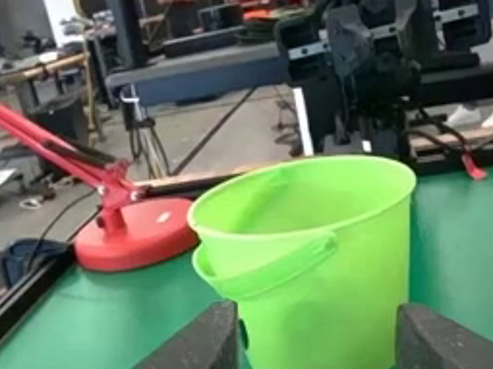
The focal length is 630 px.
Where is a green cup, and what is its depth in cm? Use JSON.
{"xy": [304, 271], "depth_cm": 34.7}
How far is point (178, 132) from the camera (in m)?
5.049
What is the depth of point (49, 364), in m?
0.491
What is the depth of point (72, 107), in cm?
463.3
